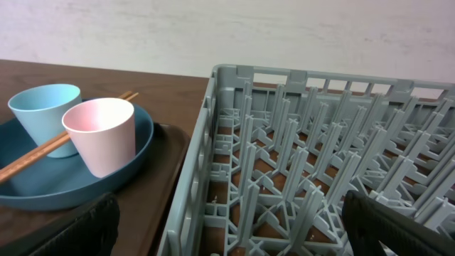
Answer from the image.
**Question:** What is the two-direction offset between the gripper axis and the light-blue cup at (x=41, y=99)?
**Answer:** 0.254 m to the left / 0.024 m down

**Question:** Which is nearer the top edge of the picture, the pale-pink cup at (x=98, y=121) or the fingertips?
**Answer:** the pale-pink cup at (x=98, y=121)

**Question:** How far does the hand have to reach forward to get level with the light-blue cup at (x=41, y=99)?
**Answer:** ~0.227 m

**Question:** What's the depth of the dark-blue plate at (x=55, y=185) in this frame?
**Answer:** ~0.281 m

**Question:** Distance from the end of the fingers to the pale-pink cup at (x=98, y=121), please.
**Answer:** ~0.265 m

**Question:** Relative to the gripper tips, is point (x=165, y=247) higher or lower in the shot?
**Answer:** lower

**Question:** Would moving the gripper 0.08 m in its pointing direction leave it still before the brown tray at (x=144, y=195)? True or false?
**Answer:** true

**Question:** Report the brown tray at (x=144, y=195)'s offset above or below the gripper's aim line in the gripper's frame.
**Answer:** 0.122 m down

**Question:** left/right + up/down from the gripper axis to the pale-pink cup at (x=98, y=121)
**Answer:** 0.166 m to the left / 0.046 m down

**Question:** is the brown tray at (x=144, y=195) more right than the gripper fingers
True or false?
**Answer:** false

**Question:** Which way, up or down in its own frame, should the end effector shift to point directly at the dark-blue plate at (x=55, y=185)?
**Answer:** down

